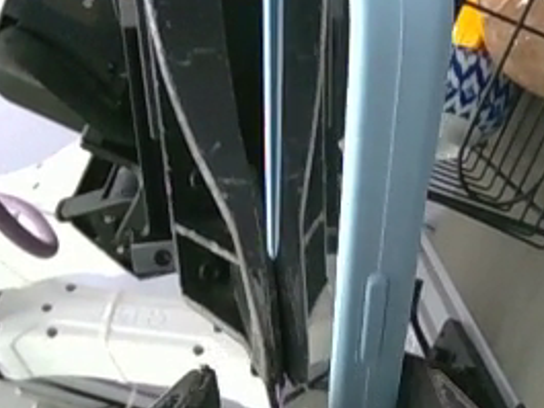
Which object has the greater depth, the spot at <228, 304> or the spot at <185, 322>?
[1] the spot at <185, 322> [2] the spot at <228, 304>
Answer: [1] the spot at <185, 322>
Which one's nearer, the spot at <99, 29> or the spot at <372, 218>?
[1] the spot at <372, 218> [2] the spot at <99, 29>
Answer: [1] the spot at <372, 218>
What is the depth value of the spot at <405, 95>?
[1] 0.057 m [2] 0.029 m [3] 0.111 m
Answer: [3] 0.111 m
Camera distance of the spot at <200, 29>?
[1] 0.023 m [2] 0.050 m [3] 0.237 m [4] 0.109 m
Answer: [3] 0.237 m
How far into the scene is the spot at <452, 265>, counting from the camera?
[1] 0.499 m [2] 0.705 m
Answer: [2] 0.705 m
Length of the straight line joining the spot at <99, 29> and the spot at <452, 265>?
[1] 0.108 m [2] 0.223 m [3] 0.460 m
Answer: [3] 0.460 m
